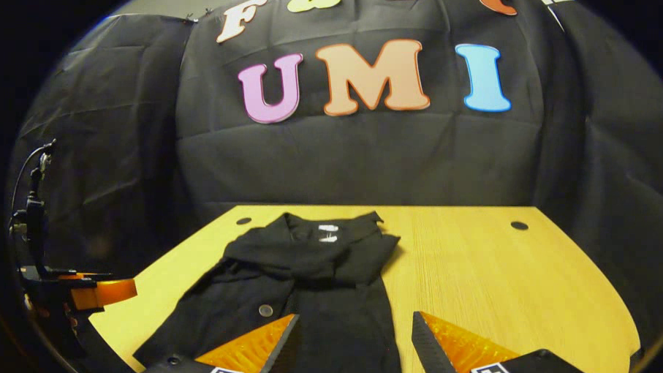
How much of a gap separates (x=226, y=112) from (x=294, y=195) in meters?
0.511

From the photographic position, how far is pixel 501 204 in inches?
27.76

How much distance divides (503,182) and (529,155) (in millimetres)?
160

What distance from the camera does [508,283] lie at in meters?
0.313

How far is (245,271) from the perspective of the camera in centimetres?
41.4

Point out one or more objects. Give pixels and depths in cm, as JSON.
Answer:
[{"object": "table", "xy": [508, 290], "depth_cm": 29.2}, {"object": "garment", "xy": [318, 312], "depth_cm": 30.9}]

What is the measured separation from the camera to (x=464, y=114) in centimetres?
67.9

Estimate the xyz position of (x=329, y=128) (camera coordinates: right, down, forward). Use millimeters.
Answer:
(-10, -234, 828)

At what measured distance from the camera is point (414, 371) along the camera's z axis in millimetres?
183

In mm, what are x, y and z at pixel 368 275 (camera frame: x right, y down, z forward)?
(62, 169, 379)

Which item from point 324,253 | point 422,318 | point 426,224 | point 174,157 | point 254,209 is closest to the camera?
point 422,318

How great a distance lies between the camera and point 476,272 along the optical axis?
36.6cm

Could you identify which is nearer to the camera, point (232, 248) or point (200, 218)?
point (232, 248)

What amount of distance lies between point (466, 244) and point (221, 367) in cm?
54.9

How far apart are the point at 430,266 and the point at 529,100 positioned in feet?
2.470

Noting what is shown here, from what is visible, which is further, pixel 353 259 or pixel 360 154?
pixel 360 154

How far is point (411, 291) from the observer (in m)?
0.341

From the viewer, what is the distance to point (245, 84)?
2.814ft
